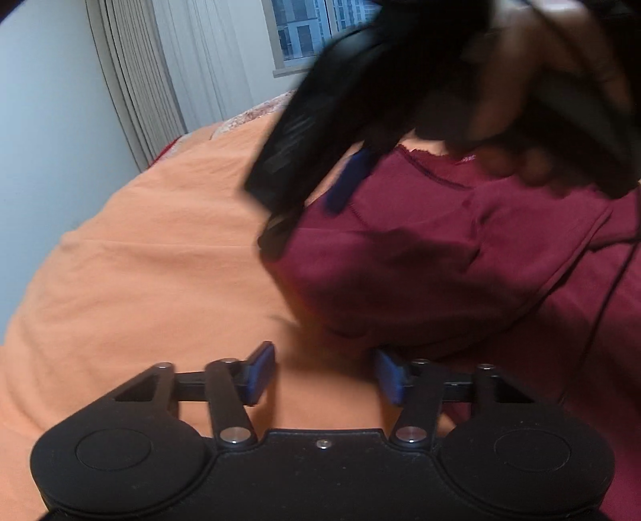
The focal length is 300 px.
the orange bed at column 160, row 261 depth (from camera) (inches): 8.9
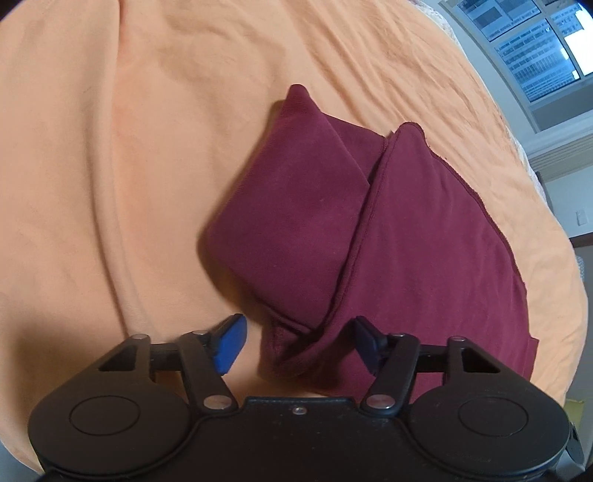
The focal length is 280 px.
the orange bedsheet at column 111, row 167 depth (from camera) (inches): 4.9
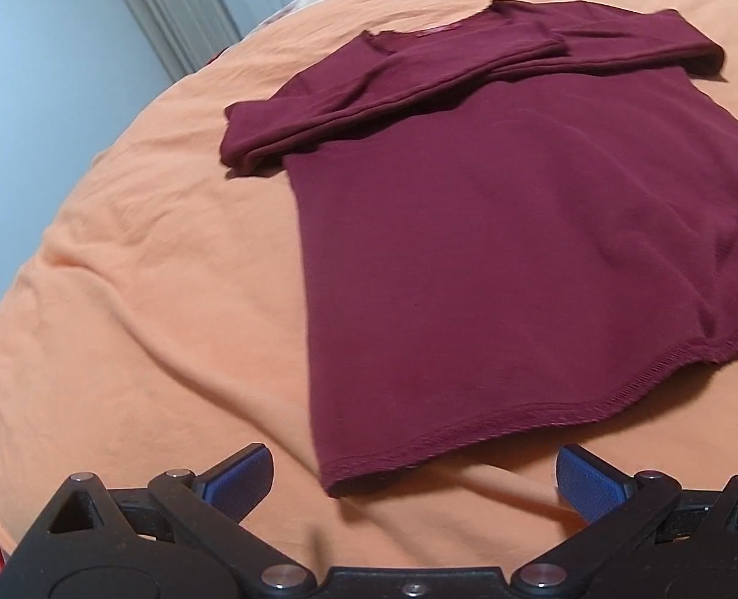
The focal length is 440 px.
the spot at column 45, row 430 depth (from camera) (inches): 10.5
